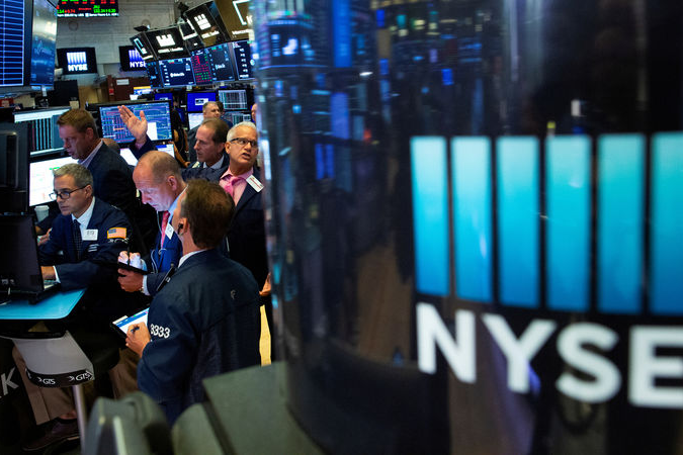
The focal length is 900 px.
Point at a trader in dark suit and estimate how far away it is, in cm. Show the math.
Location: (198, 309)
Opposite edges: (172, 421), (219, 188)
Size in the image = √((219 - 172)² + (421 - 188)²) = 238 px
True size ≈ 84.9 cm
Distance = focal length × true size / size in the image = 900 × 84.9 / 238 = 321.1 cm
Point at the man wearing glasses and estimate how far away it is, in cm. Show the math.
Location: (244, 200)
Opposite edges: (238, 123), (266, 313)
Size in the image = √((266 - 238)² + (313 - 123)²) = 192 px
True size ≈ 91.8 cm
Distance = focal length × true size / size in the image = 900 × 91.8 / 192 = 430.3 cm
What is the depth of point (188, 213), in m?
3.275
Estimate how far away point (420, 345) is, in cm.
162.5
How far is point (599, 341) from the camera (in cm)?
157.0
